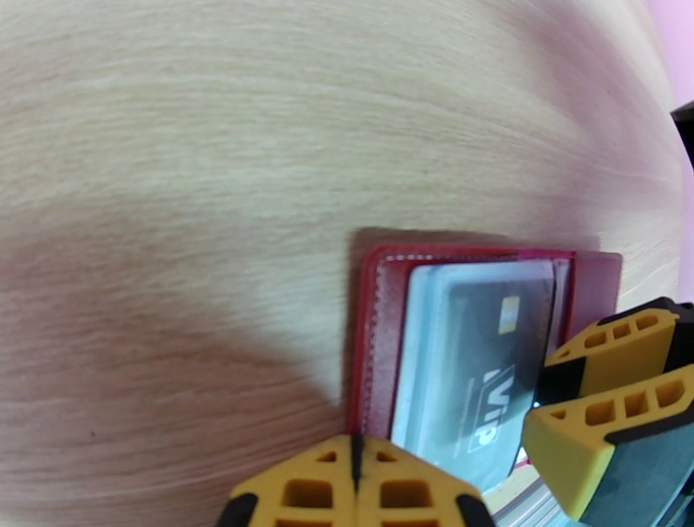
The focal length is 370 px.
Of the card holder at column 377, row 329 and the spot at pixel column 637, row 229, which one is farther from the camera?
The spot at pixel column 637, row 229 lies farther out.

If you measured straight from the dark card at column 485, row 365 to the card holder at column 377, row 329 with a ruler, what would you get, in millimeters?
Somewhere around 40 millimeters.

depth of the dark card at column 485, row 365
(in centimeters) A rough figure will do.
About 10 centimeters from the camera.

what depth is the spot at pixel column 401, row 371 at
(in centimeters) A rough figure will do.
Looks like 9 centimeters.

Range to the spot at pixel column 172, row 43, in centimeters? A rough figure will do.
Depth: 6 centimeters.

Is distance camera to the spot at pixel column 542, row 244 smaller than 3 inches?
No.

